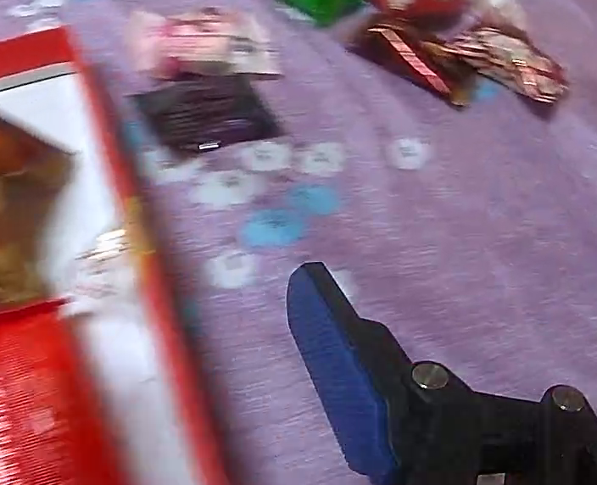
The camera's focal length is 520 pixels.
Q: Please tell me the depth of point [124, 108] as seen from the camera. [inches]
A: 9.1
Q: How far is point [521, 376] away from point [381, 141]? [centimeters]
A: 11.8
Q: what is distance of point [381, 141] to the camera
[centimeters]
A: 23.0
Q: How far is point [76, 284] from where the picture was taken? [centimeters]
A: 15.5
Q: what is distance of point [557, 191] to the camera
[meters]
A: 0.219
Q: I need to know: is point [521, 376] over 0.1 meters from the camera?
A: yes
